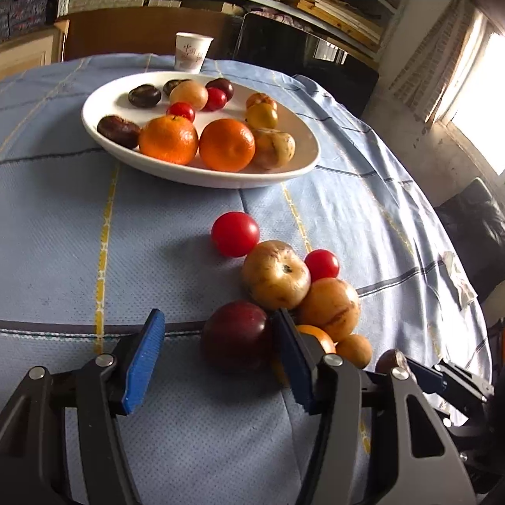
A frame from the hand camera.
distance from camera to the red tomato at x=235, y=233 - 15.0 cm.
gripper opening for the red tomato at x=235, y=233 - 3.1 cm.
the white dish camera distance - 21.3 cm.
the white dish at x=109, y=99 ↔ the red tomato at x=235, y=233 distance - 22.4 cm.
